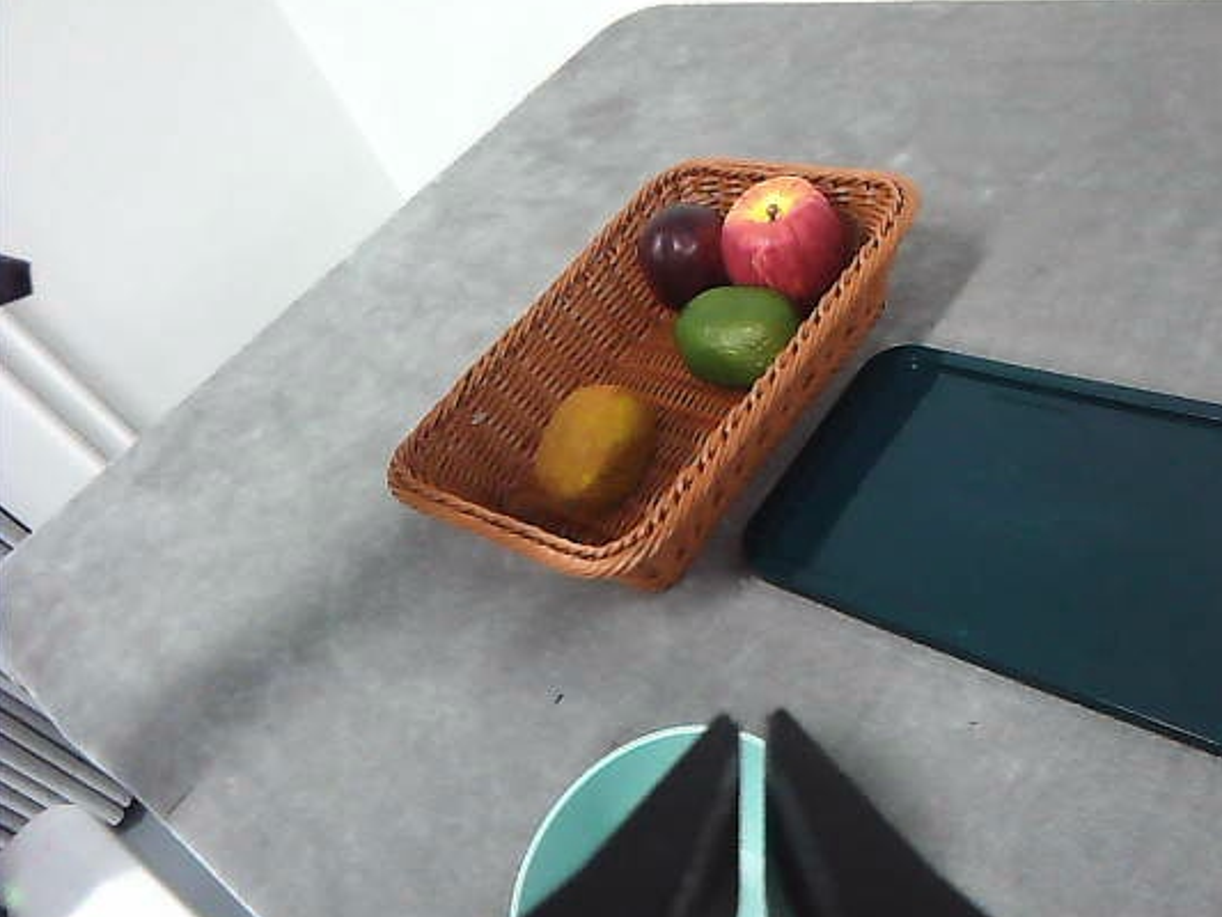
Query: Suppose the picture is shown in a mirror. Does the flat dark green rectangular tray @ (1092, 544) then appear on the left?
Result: Yes.
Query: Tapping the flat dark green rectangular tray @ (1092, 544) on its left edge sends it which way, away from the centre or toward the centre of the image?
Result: Away from the centre.
